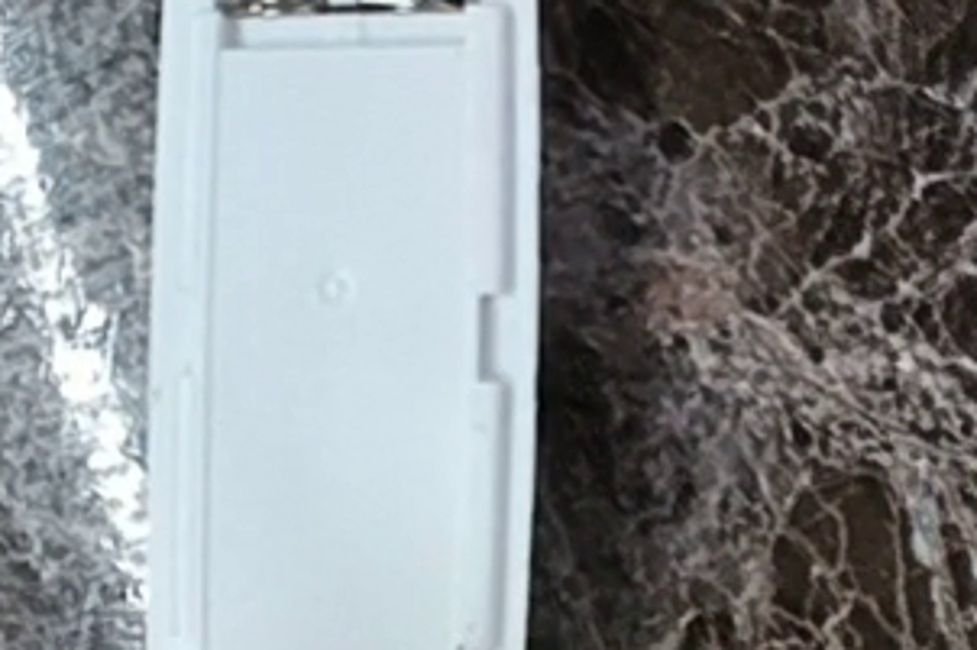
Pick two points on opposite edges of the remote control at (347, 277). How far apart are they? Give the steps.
Physical span ≈ 2.9 cm
Endpoints: (154, 273), (539, 282)
Apparent span = √((539 - 154)² + (282 - 273)²) = 385 px
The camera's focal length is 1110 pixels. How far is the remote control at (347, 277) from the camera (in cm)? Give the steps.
Distance = focal length · physical span / apparent span = 1110 · 2.9 / 385 = 8.4 cm
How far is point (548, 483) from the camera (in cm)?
9.9
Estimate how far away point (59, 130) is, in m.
0.11
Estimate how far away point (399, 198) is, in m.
0.08
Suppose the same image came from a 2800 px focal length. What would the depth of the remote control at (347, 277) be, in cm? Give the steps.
Distance = focal length · physical span / apparent span = 2800 · 2.9 / 385 = 21.1 cm
